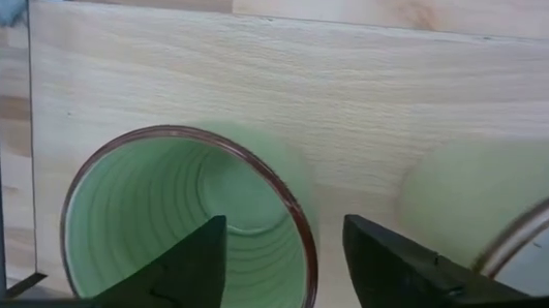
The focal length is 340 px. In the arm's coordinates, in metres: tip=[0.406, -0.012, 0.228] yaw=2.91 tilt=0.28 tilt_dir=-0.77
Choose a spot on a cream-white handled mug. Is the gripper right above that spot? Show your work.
Cream-white handled mug: pixel (492, 194)
Where the gripper would land: (309, 167)
Error right in the picture ~ 0.098 m
Error up in the picture ~ -0.011 m
Picture right, in the arm's axes = (cos(yaw), sin(yaw)) = (cos(2.91), sin(2.91)) = (-0.973, 0.230)
Picture up, in the arm's axes = (-sin(yaw), cos(yaw)) = (-0.230, -0.973)
Move = error right * picture right + error up * picture up = 0.098 * (-0.973, 0.230) + (-0.011) * (-0.230, -0.973) = (-0.093, 0.033) m
New position = tip + move = (0.406, -0.012) + (-0.093, 0.033) = (0.313, 0.021) m
Distance to move = sqrt((-0.093)**2 + 0.033**2) = 0.099 m
Lined up (within 0.02 m)? 0.099 >= 0.02, so no
